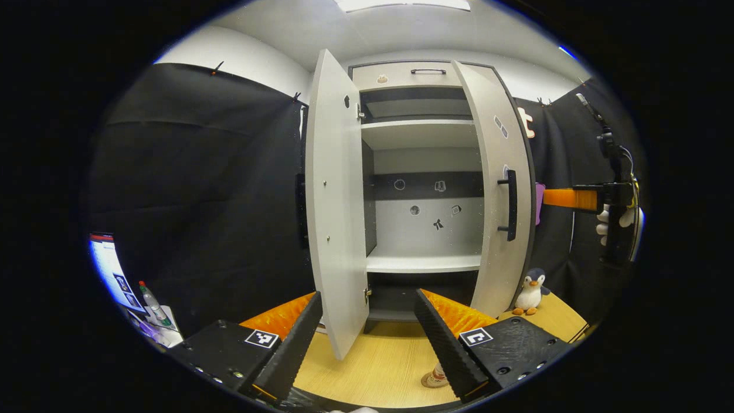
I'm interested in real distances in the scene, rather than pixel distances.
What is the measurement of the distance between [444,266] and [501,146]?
387 millimetres

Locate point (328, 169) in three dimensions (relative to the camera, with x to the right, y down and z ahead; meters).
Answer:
(-0.063, -0.068, 0.294)

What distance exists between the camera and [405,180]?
710 mm

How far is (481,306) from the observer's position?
0.340 m

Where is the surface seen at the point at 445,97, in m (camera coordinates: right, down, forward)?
(0.267, -0.423, 0.488)

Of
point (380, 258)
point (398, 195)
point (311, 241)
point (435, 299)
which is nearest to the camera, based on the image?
point (435, 299)

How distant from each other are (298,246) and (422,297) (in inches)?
41.86

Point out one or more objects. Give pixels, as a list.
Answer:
- bench (374, 366)

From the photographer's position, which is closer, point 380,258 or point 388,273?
point 380,258

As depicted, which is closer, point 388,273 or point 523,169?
point 523,169

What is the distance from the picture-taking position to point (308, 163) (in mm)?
249

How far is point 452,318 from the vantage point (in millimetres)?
92

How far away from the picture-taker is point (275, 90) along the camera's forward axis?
833 millimetres

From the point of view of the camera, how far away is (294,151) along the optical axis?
3.445 feet

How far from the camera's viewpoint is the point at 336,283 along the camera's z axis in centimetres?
30.1

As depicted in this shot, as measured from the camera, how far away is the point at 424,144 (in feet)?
2.089

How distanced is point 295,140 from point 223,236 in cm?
78.0

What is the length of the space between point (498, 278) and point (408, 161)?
566mm
